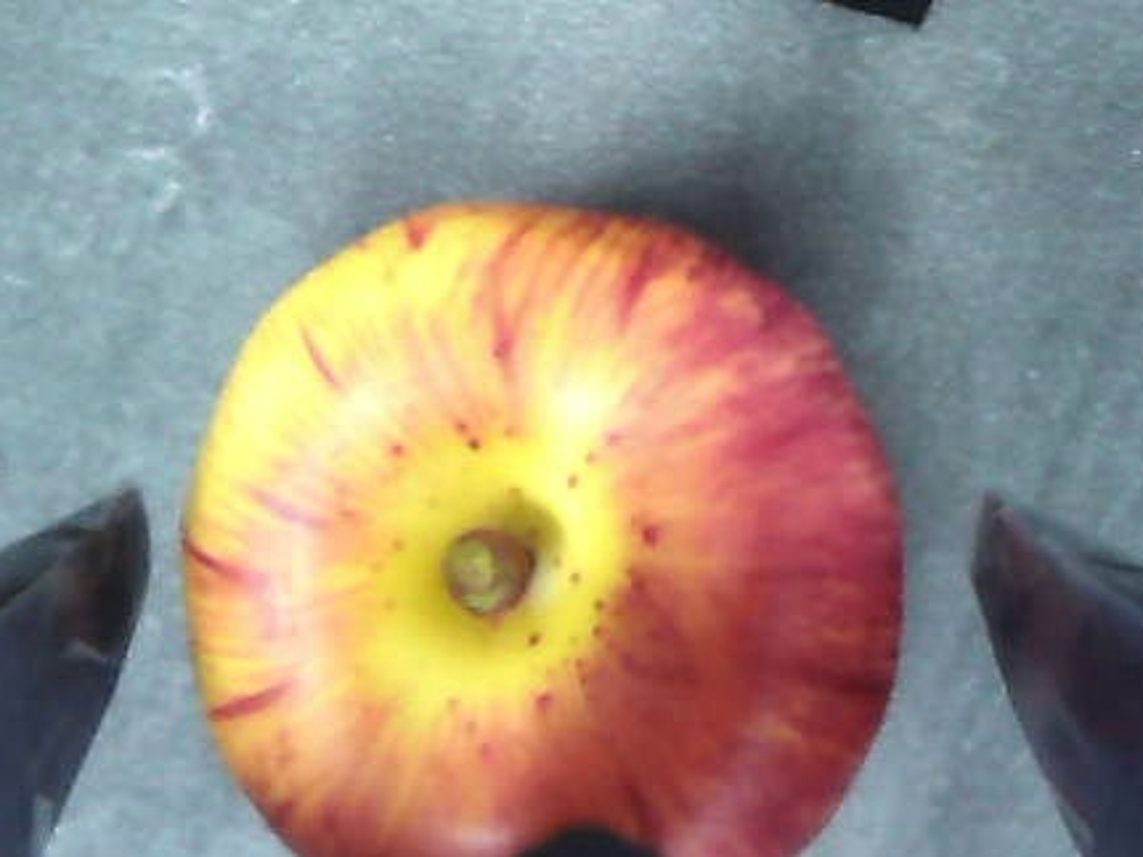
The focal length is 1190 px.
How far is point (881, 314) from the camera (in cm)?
16.8
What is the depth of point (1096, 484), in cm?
16.3
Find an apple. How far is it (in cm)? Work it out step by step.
Pixel: (542, 537)
Edge pixels: (186, 594), (899, 523)
Size in the image = sqrt((899 - 186)^2 + (594 - 523)^2) = 717 px
Actual size: about 6.3 cm
Depth = focal length * actual size / size in the image = 1190 * 6.3 / 717 = 10.5 cm
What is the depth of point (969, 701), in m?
0.16
